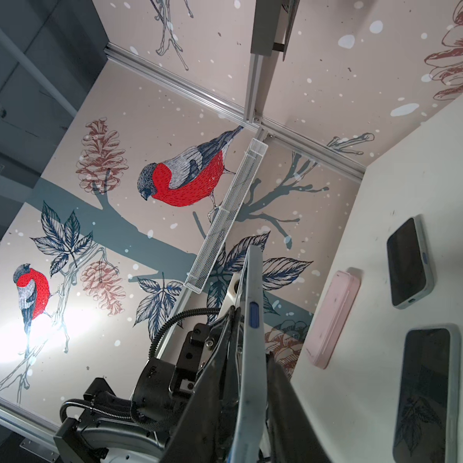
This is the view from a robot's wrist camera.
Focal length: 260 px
Give the fingertip-relative position of the dark phone seen at (420, 444), gripper frame.
Options: 19.2 cm left / 23.4 cm down / 9.4 cm forward | 19.2 cm left / 23.4 cm up / 9.4 cm forward | 19.2 cm right / 23.4 cm up / 9.4 cm forward | 19.2 cm right / 23.4 cm down / 9.4 cm forward
=> 19.2 cm right / 23.4 cm down / 9.4 cm forward
